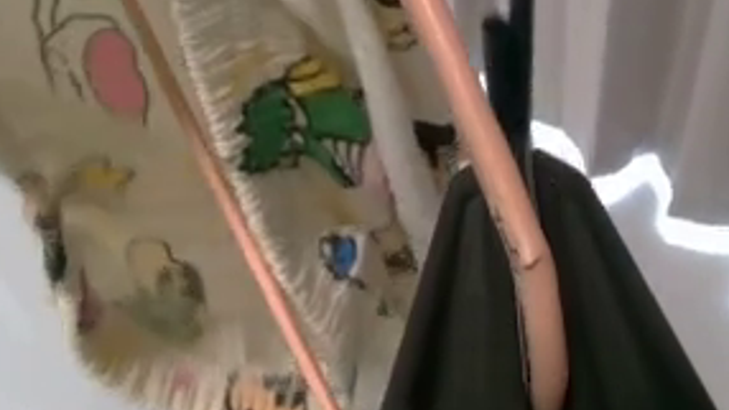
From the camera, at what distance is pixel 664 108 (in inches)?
52.14

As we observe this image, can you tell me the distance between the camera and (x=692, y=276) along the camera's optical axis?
1308 millimetres

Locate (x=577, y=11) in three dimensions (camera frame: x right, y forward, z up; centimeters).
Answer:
(34.1, 128.2, 31.0)

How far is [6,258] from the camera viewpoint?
156.4 centimetres

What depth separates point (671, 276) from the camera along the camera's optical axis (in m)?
1.316

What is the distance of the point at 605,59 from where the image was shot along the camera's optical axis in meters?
1.276

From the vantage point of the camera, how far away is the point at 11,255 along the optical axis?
1564mm

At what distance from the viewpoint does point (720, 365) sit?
121.6 cm

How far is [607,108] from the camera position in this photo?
53.00 inches

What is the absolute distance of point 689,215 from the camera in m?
1.365
